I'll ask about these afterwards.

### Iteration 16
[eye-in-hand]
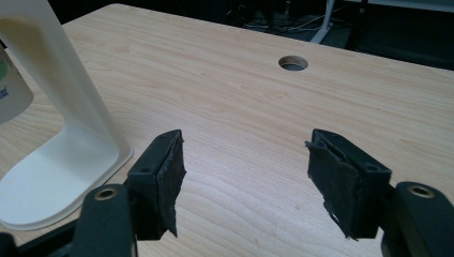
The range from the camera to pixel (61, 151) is 27.2 centimeters.
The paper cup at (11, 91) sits 17.5 centimeters from the camera.

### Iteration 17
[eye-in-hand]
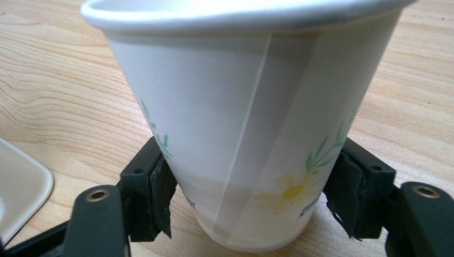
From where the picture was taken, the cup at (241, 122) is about 4.4 centimeters away.
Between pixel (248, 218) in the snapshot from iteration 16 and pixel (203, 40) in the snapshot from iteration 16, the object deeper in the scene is pixel (203, 40) in the snapshot from iteration 16.
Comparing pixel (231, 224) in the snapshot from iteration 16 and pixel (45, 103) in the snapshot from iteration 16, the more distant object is pixel (45, 103) in the snapshot from iteration 16.
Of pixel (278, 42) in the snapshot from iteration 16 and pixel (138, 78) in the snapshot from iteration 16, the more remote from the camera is pixel (278, 42) in the snapshot from iteration 16.
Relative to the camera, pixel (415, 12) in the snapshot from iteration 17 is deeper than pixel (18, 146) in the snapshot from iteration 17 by 2.4 centimeters.
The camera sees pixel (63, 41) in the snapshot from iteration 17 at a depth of 22.1 centimeters.
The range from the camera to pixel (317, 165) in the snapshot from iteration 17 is 5.7 centimeters.
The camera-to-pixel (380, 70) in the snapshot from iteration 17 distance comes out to 15.2 centimeters.
